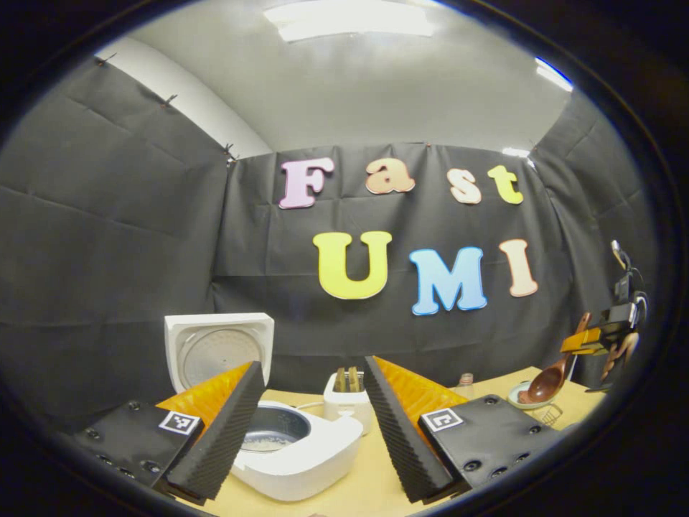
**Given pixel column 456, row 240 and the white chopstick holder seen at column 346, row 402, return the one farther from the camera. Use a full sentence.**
As for pixel column 456, row 240 and the white chopstick holder seen at column 346, row 402, the farther away is pixel column 456, row 240.

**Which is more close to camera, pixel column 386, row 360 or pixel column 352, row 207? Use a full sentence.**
Of pixel column 352, row 207 and pixel column 386, row 360, the one nearer the lens is pixel column 386, row 360.

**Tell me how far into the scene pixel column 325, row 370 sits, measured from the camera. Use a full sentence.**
From where the picture was taken, pixel column 325, row 370 is about 90.9 cm away.

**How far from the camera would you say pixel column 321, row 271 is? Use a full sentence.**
In camera coordinates, pixel column 321, row 271 has a depth of 100.6 cm.

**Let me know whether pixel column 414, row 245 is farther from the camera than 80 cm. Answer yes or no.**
Yes

